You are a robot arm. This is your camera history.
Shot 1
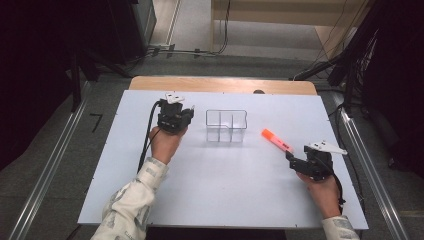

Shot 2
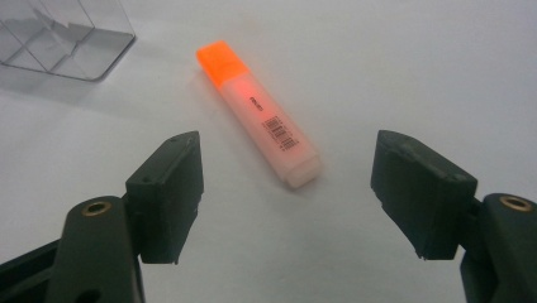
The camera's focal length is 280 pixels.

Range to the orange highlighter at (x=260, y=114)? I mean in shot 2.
Roughly 160 millimetres.

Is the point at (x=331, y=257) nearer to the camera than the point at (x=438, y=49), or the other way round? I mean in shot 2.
It's the point at (x=331, y=257).

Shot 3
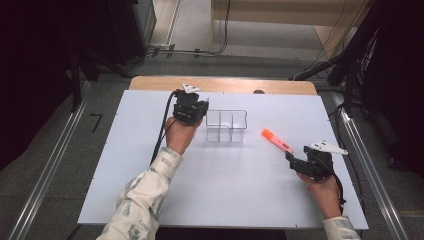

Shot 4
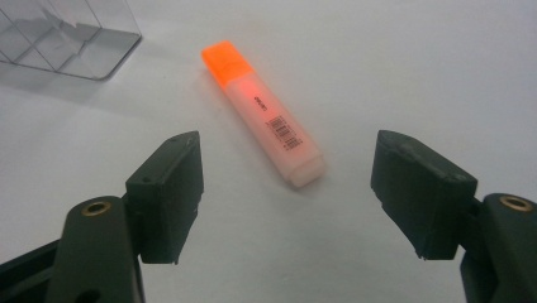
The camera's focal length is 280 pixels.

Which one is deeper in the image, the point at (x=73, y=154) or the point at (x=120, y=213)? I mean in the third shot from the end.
The point at (x=73, y=154) is further away.

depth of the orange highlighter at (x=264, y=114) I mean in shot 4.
It's 160 millimetres away.

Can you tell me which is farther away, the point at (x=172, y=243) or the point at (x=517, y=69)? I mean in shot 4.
The point at (x=517, y=69) is the more distant one.

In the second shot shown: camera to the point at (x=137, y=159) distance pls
164 millimetres or so.

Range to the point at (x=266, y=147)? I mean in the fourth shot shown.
Roughly 155 millimetres from the viewpoint.

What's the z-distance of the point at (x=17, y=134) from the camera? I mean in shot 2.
About 177 millimetres.

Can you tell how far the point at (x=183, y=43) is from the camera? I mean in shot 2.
Roughly 223 millimetres from the viewpoint.

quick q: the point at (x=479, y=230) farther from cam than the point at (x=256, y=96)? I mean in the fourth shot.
No

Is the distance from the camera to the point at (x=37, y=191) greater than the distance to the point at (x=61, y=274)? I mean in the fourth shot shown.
Yes

